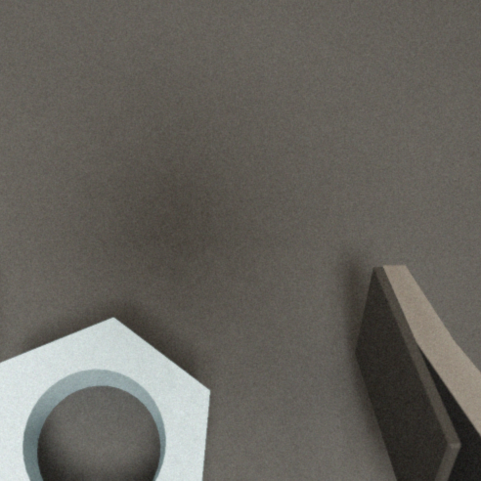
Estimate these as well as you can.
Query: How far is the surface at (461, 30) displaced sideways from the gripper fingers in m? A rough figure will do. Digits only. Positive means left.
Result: -0.08
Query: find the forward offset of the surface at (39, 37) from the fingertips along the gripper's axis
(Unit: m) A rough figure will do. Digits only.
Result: 0.07
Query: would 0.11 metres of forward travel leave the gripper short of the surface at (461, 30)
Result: no
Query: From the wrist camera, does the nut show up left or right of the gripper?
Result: left
